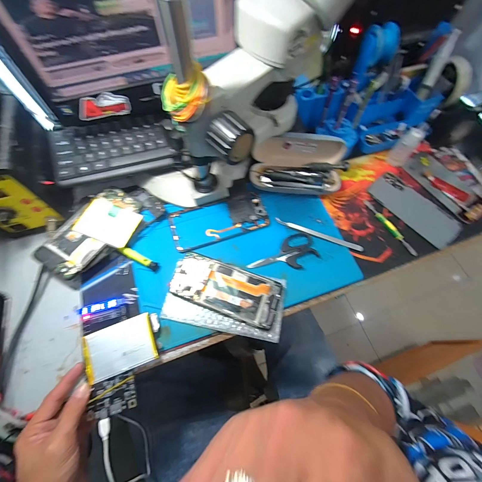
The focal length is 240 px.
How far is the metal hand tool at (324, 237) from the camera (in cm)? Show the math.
Opposite edges: (276, 221), (363, 250)
Real size across the line of sight ~ 15.7 cm
Apparent size = sqrt((363 - 276)**2 + (250 - 221)**2) = 92 px
Distance from the camera = focal length * real size / apparent size = 240 * 15.7 / 92 = 41.0 cm
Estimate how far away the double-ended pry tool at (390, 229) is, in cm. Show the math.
Opposite edges: (365, 200), (417, 256)
Real size across the line of sight ~ 13.2 cm
Apparent size = sqrt((417 - 365)**2 + (256 - 200)**2) = 76 px
Distance from the camera = focal length * real size / apparent size = 240 * 13.2 / 76 = 41.7 cm
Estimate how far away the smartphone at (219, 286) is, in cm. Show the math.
Opposite edges: (174, 272), (278, 308)
Real size across the line of sight ~ 16.7 cm
Apparent size = sqrt((278 - 174)**2 + (308 - 272)**2) = 110 px
Distance from the camera = focal length * real size / apparent size = 240 * 16.7 / 110 = 36.4 cm
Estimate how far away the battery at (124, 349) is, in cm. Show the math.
Opposite edges: (84, 362), (153, 334)
Real size across the line of sight ~ 10.0 cm
Apparent size = sqrt((153 - 84)**2 + (362 - 334)**2) = 74 px
Distance from the camera = focal length * real size / apparent size = 240 * 10.0 / 74 = 32.4 cm
